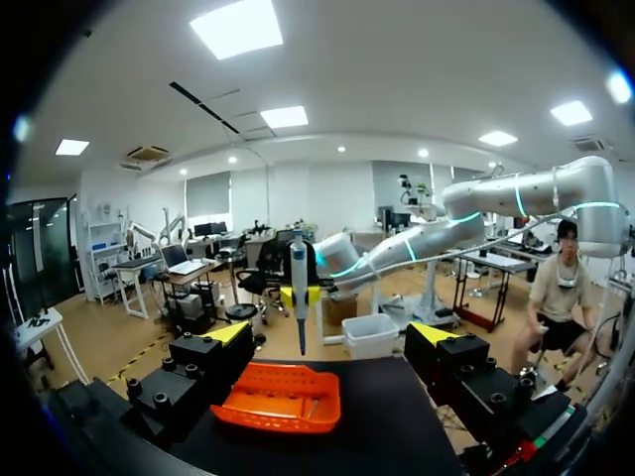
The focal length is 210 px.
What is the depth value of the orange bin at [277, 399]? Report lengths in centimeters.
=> roughly 41.0 centimeters
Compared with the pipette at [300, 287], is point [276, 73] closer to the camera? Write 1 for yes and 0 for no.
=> 0
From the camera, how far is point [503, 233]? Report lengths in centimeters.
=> roughly 330.3 centimeters
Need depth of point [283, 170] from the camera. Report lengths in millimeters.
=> roughly 4789 millimeters
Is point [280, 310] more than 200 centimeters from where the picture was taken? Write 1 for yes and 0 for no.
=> 1
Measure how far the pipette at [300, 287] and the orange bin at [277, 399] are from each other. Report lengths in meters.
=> roughly 0.332 meters
